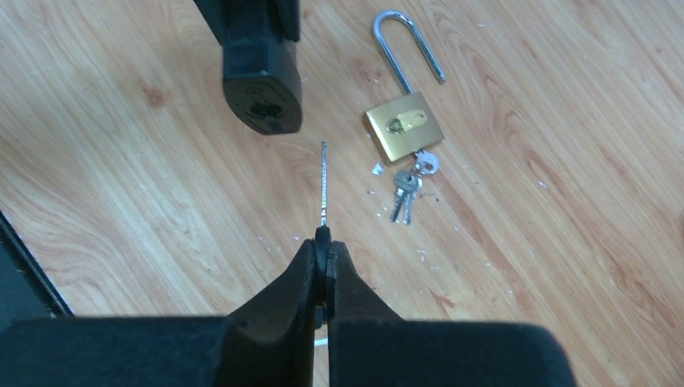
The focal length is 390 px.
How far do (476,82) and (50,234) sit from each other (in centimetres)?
35.5

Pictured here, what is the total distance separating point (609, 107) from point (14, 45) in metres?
0.518

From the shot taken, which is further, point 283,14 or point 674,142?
point 674,142

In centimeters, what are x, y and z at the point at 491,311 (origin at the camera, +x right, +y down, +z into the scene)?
(12.0, 9.5, 31.1)

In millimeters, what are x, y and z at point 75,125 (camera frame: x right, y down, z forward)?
(-179, -46, 262)

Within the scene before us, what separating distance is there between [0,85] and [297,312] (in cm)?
29.3

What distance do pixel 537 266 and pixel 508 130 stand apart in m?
0.124

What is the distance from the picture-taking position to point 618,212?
37.3 cm

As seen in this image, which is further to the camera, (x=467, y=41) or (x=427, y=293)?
(x=467, y=41)

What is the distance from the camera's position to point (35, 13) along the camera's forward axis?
27.3 centimetres

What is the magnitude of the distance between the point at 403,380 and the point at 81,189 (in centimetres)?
28.4

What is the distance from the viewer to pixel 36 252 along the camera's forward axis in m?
0.238

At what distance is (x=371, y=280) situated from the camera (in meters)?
0.290

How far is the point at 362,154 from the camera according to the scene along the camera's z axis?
0.314 meters

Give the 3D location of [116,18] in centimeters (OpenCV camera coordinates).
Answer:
(-16.6, -12.8, 28.8)

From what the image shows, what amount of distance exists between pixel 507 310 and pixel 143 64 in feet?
1.111

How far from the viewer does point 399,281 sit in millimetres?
296

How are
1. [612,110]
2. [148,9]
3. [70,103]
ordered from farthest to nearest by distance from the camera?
[612,110] > [148,9] > [70,103]

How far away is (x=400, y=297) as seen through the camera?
0.963ft

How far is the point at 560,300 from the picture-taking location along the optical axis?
33.1 centimetres

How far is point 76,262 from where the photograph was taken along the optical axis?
242mm

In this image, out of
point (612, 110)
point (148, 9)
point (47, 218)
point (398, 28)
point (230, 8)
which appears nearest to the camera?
point (230, 8)

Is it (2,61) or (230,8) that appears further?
(2,61)
